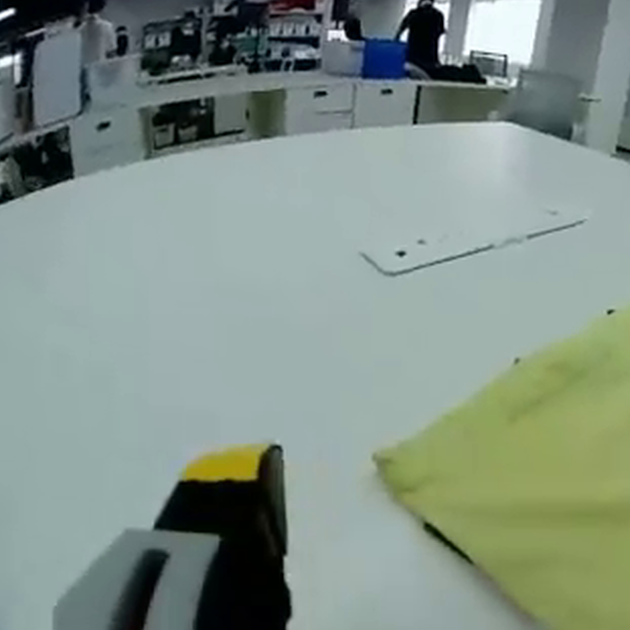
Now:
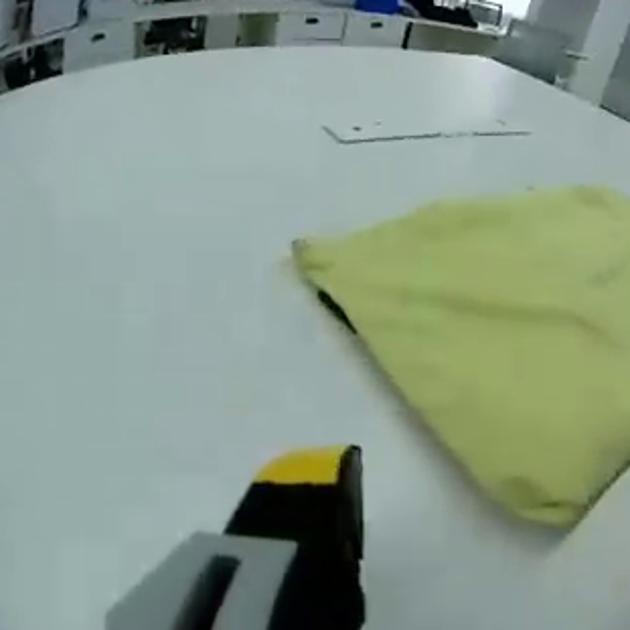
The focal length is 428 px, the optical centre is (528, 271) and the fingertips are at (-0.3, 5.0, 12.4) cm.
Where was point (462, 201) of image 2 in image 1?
[546, 353]
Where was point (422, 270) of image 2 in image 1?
[532, 470]
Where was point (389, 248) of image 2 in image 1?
[483, 444]
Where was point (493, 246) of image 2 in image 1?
[598, 412]
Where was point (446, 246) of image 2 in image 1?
[544, 426]
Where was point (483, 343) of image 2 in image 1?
[620, 554]
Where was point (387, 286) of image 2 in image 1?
[498, 504]
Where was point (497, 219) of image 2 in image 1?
[588, 371]
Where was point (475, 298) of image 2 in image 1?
[597, 496]
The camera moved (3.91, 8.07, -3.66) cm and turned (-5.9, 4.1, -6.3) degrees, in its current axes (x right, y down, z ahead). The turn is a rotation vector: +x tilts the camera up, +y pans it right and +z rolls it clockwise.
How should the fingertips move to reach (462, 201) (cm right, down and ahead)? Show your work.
In image 1: (546, 353)
Lens distortion: small
Without the rotation = (546, 353) rotated by (5.9, -4.1, 6.3) degrees = (509, 308)
Parallax in y = 308 − 201 = 107 px
Pixels from centre = 308 − 271 = 37 px
Depth = (focal length × move down − pixels from centre × move ahead) ÷ parallax = (428 × 8.07 − 37 × (-3.66)) ÷ 107 = (3453.96 − (-135.42)) ÷ 107 = 3589.38 ÷ 107 = 33.5 cm
Right of the camera = (x − centre x) × depth ÷ focal length = (462 − 528) × 33.5 ÷ 428 = -5.2 cm
Down from the camera = (y − centre y) × depth ÷ focal length = (201 − 271) × 33.5 ÷ 428 = -5.5 cm
Offset = (right, down, depth) − fingertips = (-5.2, -5.5, 33.5) − (-0.3, 5.0, 12.4) = (-4.9, -10.5, 21.1) cm
Would the fingertips close on that exact spot? no
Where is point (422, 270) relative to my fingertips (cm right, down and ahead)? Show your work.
In image 1: (532, 470)
Lens distortion: too large to triangulate
Estimated depth ≈ 24.8 cm
Right of the camera ≈ -6.3 cm
Down from the camera ≈ -0.1 cm
Offset = (right, down, depth) − fingertips = (-6.3, -0.1, 24.8) − (-0.3, 5.0, 12.4) = (-6.0, -5.1, 12.4) cm
Would the fingertips close on that exact spot? no
